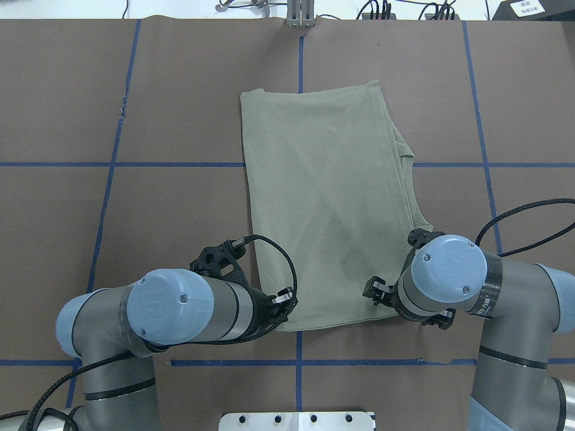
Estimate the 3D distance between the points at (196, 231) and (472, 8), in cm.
100.1
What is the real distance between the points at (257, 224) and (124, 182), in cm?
31.0
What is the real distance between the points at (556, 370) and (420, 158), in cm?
47.6
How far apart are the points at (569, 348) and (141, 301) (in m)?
0.752
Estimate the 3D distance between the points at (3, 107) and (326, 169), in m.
0.736
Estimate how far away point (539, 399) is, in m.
0.465
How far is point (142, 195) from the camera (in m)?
0.868
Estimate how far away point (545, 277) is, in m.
0.487
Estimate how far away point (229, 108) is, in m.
0.945
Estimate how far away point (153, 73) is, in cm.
97.7
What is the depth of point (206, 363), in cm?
75.7
